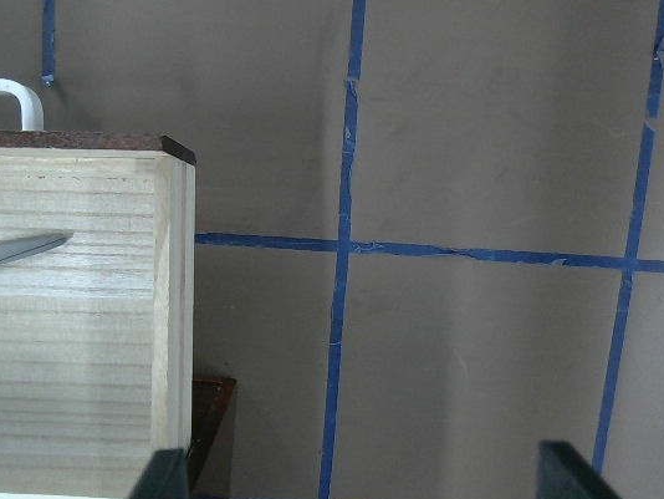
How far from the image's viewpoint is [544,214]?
478 mm

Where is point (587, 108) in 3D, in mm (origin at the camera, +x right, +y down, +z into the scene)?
(203, -112, 465)

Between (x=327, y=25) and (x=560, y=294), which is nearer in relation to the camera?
(x=327, y=25)

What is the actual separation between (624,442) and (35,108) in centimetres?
53.0

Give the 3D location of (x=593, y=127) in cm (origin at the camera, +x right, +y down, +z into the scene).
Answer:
(20.9, -9.7, 46.7)

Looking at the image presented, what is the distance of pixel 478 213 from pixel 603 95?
0.133 meters

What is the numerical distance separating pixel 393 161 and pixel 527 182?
4.34 inches

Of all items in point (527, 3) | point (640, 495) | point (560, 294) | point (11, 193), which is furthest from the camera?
point (640, 495)

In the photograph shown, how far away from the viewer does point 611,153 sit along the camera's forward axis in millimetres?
471

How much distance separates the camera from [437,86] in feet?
1.510

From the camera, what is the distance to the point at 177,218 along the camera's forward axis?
0.334m

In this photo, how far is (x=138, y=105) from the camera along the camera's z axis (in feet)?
1.510

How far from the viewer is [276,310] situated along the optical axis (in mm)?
489

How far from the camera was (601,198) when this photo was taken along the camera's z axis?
0.477 meters

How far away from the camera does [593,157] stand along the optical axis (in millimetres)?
471

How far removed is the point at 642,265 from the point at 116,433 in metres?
0.429

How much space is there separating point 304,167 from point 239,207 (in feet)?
0.205

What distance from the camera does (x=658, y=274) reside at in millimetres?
488

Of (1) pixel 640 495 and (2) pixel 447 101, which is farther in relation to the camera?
(1) pixel 640 495

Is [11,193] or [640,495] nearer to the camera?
[11,193]

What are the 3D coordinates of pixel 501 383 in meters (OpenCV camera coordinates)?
(0.146, 0.116, 0.502)

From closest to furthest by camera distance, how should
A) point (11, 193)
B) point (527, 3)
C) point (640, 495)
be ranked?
1. point (11, 193)
2. point (527, 3)
3. point (640, 495)

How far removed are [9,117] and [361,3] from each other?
29.6 cm
